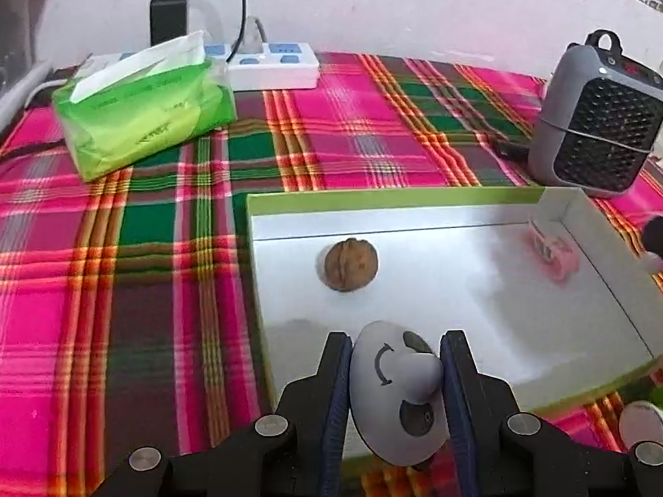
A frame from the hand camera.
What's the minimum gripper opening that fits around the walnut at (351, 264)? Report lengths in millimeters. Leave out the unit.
28

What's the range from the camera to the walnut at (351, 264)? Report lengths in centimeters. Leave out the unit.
22

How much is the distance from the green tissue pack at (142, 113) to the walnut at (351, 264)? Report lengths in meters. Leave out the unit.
0.20

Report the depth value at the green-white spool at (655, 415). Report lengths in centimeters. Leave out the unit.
17

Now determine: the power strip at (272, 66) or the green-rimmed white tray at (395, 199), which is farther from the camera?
power strip

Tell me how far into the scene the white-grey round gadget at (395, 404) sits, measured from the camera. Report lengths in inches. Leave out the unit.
4

